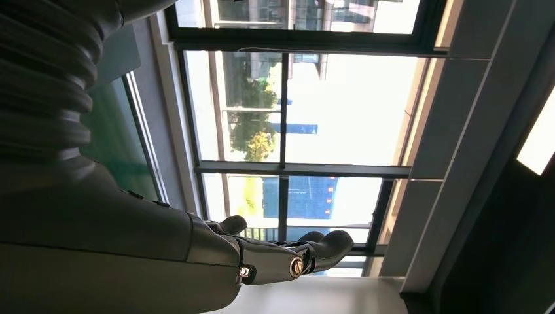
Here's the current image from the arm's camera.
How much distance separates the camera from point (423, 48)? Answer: about 2.7m
